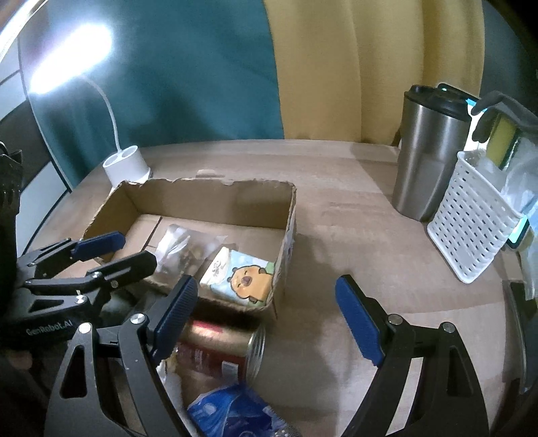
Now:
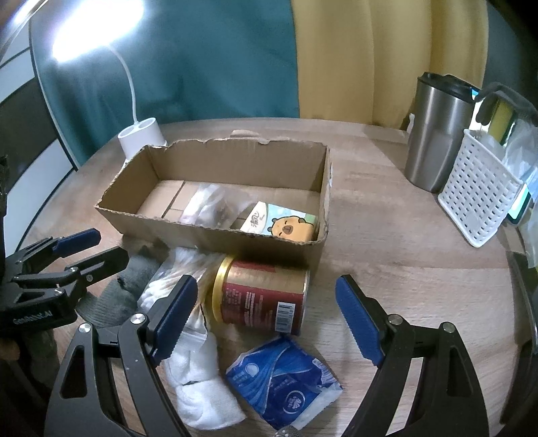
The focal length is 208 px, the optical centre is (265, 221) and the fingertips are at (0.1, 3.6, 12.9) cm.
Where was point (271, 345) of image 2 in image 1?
[226, 391]
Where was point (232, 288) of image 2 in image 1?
[184, 344]
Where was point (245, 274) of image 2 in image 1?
[195, 332]
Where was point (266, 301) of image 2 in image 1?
[212, 359]
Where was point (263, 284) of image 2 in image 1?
[210, 343]
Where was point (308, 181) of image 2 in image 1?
[275, 220]
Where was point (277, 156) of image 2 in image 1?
[242, 196]
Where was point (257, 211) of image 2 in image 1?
[219, 258]
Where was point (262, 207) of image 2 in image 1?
[225, 255]
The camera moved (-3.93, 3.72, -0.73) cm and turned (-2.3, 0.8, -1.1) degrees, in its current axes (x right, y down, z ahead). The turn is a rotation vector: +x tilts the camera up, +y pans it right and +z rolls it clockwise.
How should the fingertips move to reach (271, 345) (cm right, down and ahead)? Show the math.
Same point in image 1: (226, 391)
Lens distortion: too large to triangulate
Depth by eye ≈ 13.2 cm
Right of the camera ≈ 0.4 cm
Down from the camera ≈ 9.1 cm
From the fingertips = (right, down, depth) - fingertips = (0.4, 9.1, 13.2) - (0.1, 3.6, 12.9) = (0.3, 5.5, 0.3) cm
Would the fingertips close on that exact spot? no
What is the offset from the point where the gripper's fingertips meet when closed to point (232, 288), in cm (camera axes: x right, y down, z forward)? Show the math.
Same point in image 1: (184, 344)
Lens distortion: too large to triangulate
Depth by eye ≈ 12.9 cm
Right of the camera ≈ -2.2 cm
Down from the camera ≈ 4.4 cm
From the fingertips = (right, down, depth) - fingertips = (-2.2, 4.4, 12.9) - (0.1, 3.6, 12.9) = (-2.3, 0.8, 0.0) cm
Would the fingertips close on that exact spot? maybe
